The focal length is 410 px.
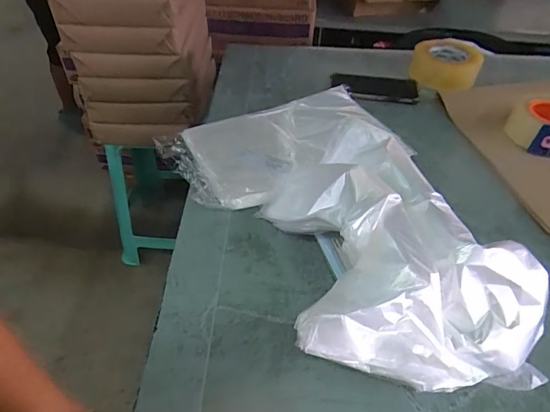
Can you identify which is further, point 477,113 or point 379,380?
point 477,113

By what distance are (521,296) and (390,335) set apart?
15.8cm

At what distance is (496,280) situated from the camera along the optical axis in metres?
0.410

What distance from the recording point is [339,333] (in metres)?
0.345

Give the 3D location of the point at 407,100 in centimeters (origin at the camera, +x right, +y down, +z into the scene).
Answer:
(26.9, -21.5, 85.3)

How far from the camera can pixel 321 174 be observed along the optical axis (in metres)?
0.537

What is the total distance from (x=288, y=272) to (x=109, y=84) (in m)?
0.820

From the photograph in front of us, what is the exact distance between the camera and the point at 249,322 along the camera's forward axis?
463 millimetres

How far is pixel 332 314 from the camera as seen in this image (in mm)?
355

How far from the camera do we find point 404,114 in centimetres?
81.7

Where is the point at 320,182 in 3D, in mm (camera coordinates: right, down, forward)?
(56, -29, 521)

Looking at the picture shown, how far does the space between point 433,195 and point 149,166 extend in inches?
58.77

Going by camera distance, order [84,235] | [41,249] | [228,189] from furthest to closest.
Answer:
[84,235] > [41,249] > [228,189]

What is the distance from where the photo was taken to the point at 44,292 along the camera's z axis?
1.578m

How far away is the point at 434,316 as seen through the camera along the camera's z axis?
372mm

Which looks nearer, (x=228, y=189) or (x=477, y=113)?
(x=228, y=189)

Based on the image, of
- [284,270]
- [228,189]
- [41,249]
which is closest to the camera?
[284,270]

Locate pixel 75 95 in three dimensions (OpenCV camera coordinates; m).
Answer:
(-1.013, -0.559, 2.049)

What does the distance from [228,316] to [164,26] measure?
2.720ft

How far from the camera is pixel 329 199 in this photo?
483 mm

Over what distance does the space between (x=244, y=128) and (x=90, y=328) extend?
1068 mm

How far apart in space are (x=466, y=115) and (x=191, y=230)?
0.577m

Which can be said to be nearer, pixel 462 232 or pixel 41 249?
pixel 462 232
